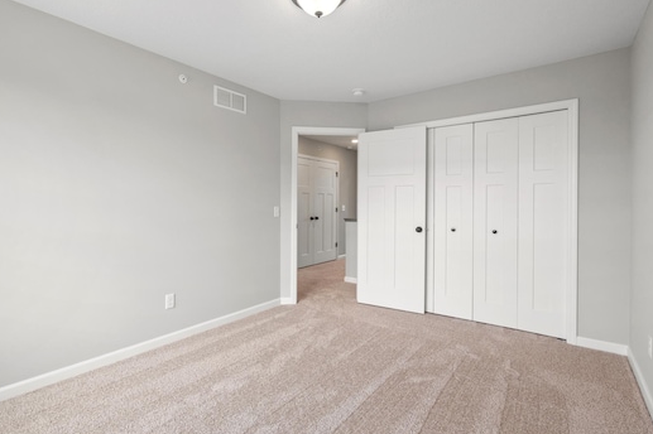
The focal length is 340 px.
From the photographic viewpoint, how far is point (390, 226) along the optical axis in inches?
160

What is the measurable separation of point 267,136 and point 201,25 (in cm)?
163

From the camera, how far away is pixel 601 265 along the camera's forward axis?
3.04 meters

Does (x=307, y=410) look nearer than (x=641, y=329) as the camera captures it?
Yes

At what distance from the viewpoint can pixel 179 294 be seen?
304 centimetres

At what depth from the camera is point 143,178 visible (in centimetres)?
273

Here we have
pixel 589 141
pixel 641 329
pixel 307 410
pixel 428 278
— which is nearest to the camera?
pixel 307 410

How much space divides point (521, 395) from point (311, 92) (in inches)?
129

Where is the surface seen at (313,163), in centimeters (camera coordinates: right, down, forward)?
(-26, -104, 659)

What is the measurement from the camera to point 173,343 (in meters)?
2.95

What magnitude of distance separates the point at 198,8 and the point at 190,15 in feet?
0.42

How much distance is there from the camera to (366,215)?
4.21 m

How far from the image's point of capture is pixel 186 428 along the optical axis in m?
1.84

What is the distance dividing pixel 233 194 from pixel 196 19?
5.53ft

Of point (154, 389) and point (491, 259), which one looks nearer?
point (154, 389)

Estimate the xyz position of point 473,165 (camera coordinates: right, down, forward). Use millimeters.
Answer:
(1491, -533, 3632)

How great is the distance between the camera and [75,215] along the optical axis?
2.33m

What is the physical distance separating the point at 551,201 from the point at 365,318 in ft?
6.80

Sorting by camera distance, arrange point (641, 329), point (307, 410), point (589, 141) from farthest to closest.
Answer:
point (589, 141), point (641, 329), point (307, 410)

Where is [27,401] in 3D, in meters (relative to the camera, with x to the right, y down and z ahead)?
(-1.83, 1.13, 2.03)

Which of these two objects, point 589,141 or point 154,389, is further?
point 589,141

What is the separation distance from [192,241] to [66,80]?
1.58 metres

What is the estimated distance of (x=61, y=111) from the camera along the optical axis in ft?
7.30
